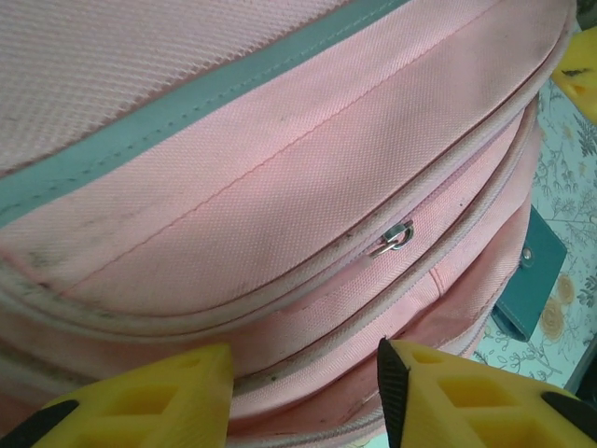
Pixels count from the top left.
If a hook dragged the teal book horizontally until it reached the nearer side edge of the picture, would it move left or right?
Right.

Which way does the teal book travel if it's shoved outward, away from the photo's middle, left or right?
Right.

